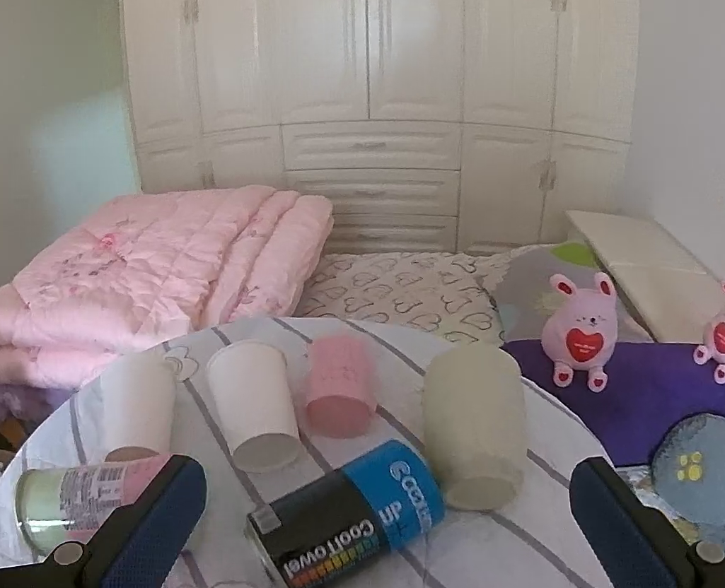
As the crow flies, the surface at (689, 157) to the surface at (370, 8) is 1.37 m.
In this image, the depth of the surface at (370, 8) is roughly 1.54 m.
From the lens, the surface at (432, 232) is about 2.00 m away.
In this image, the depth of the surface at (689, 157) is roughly 1.17 m.
